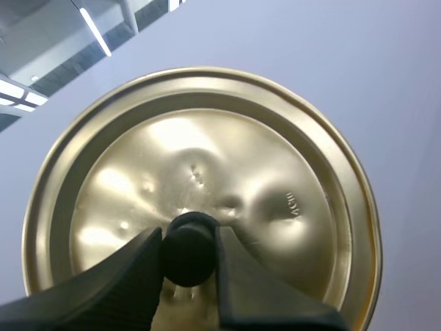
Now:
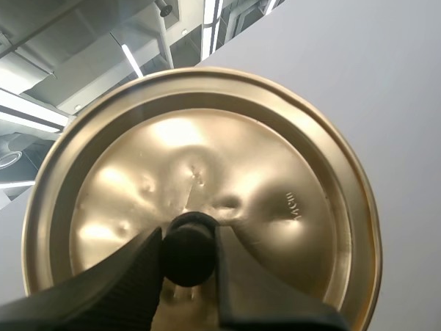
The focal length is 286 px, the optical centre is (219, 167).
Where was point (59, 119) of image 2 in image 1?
[14, 91]
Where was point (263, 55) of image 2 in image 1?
[225, 14]
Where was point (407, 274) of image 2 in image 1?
hidden
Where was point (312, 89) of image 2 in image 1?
[276, 52]
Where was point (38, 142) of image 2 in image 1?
out of view
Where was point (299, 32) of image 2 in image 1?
out of view
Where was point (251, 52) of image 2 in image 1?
[212, 10]
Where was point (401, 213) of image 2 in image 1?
hidden
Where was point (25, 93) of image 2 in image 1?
out of view
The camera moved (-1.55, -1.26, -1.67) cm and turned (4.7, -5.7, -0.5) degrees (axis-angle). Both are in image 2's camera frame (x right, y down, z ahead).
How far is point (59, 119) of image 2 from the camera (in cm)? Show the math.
In image 1: (14, 91)
Lens distortion: small
Corrected for the turn = (14, 91) rotated by (-4.7, 5.7, 0.5) degrees = (58, 118)
Shift in x = 58 − 59 = -1 px, too small to triangulate
Estimated depth ≈ 209.0 cm
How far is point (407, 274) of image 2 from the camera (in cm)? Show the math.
In image 1: hidden, so can't triangulate
Estimated depth ≈ 43.1 cm
